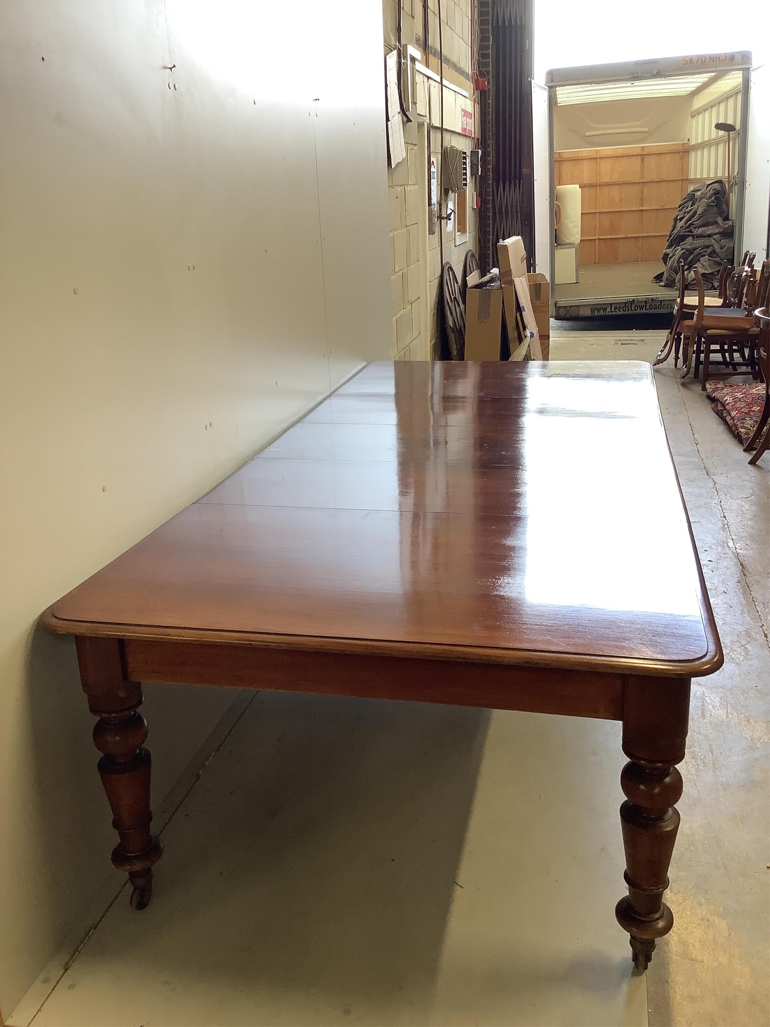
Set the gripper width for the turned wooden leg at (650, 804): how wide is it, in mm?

122mm

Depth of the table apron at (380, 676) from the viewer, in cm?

273.8cm

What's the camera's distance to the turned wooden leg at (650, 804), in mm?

2708mm

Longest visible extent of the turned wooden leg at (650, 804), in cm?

66.3cm

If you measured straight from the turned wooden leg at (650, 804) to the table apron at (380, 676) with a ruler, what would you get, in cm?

67.7cm

